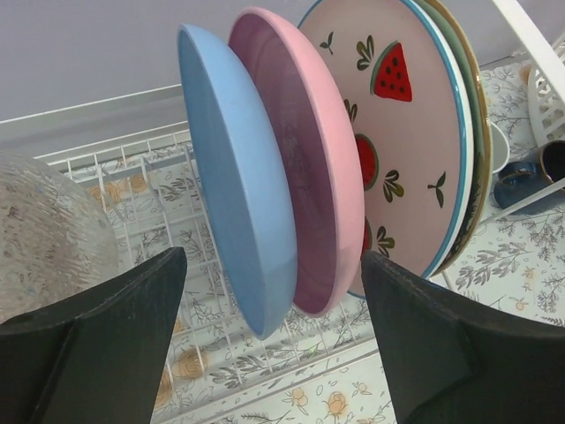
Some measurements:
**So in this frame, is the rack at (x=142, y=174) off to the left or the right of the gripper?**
left

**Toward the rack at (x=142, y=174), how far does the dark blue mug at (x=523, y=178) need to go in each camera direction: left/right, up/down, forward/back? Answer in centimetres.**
left 41.7 cm; up 0.6 cm; forward 1.7 cm

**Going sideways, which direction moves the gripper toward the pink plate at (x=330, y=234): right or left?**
right

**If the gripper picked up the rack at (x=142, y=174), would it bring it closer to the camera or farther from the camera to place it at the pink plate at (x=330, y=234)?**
closer

